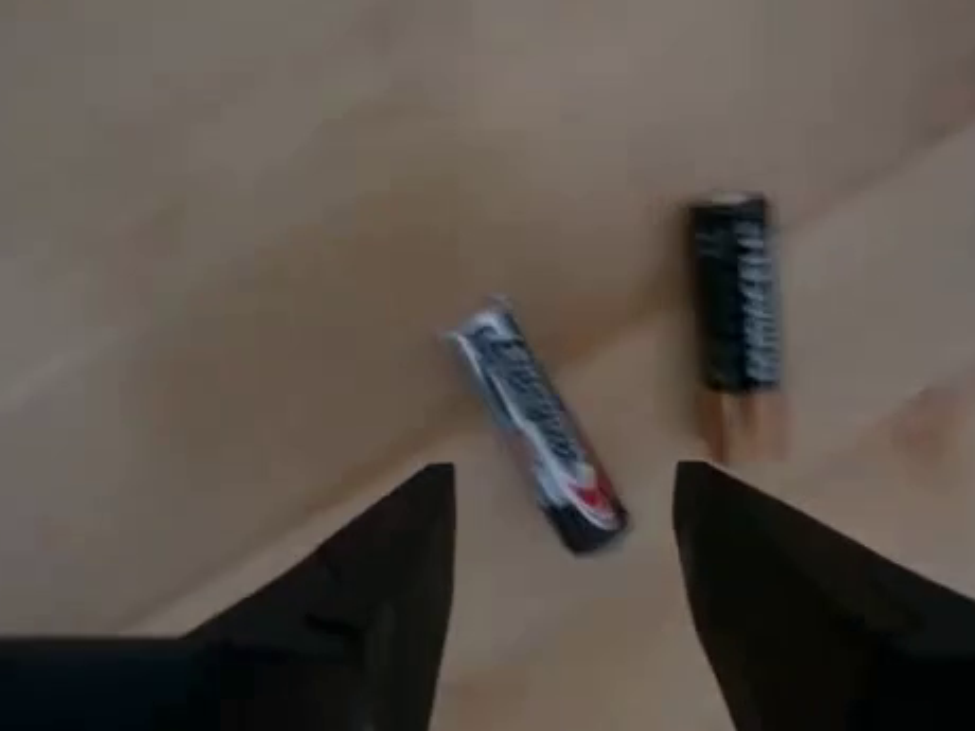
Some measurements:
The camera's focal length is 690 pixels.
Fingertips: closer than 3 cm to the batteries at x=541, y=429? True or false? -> True.
